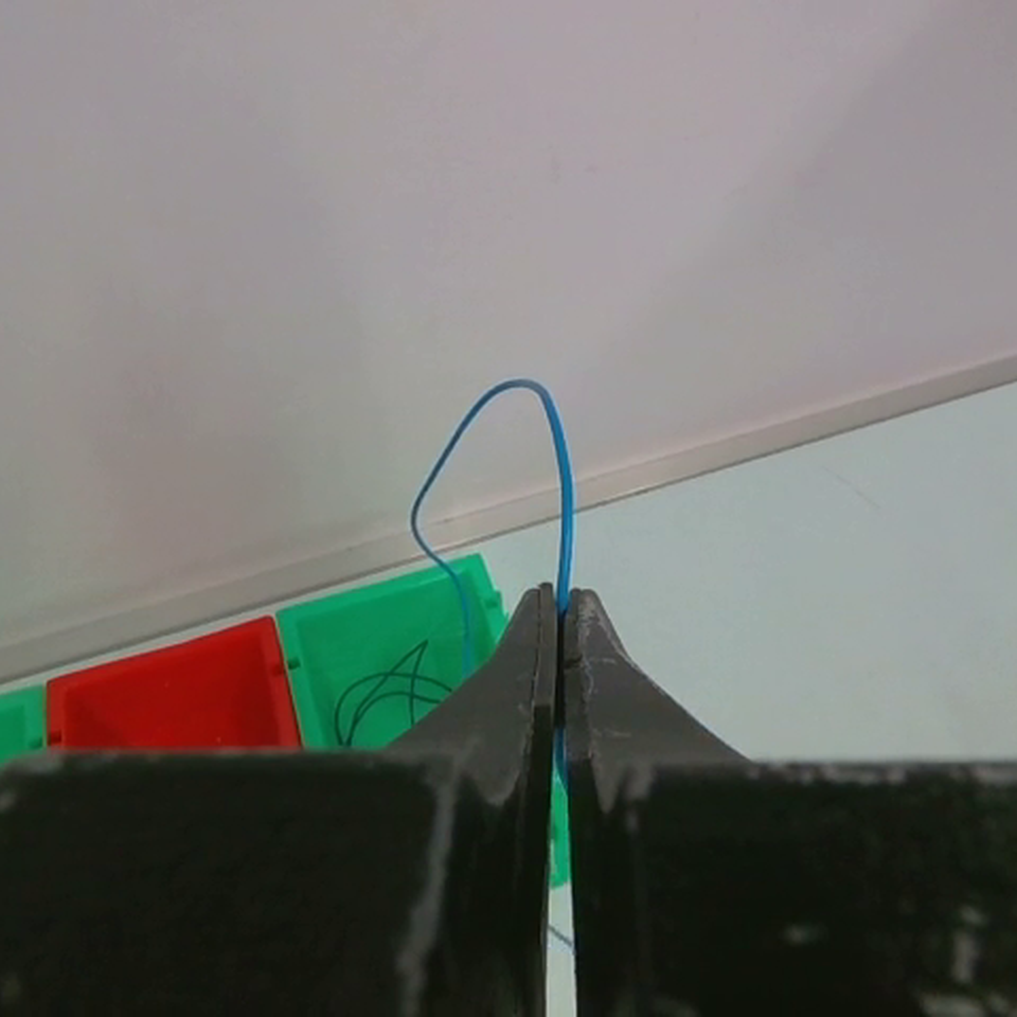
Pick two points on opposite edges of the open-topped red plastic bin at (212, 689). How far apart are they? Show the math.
Real size ~ 12.4 cm
Edge pixels: (48, 689), (287, 682)
Size in pixels = sqrt((287 - 48)**2 + (689 - 682)**2) = 239 px
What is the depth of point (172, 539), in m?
0.52
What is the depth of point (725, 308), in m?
0.53
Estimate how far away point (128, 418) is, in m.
0.43
